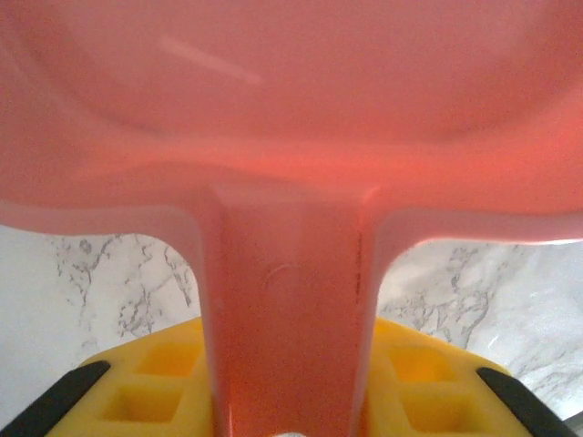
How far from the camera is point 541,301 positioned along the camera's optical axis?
0.430ft

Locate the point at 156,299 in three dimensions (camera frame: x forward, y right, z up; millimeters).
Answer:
(133, -50, -31)

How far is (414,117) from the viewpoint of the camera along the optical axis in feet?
0.260

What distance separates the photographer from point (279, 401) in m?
0.064

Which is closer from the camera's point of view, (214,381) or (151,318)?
(214,381)

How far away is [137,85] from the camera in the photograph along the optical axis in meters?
0.079

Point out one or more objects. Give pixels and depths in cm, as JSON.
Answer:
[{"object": "pink dustpan", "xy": [291, 137], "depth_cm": 8.1}]

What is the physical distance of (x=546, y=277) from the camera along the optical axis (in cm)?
12.4

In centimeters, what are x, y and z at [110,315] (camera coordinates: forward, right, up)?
(13.8, -7.0, -3.9)

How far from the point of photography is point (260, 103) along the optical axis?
0.079 meters

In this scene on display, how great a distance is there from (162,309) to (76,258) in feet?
0.117

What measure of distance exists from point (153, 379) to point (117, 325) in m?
0.095

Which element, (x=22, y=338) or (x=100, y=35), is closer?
(x=100, y=35)

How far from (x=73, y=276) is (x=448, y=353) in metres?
0.123

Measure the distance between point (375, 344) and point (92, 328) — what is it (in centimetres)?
12.2

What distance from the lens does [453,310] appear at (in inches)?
5.28

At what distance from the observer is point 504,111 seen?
76 mm

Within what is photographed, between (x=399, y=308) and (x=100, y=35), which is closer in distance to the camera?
(x=100, y=35)
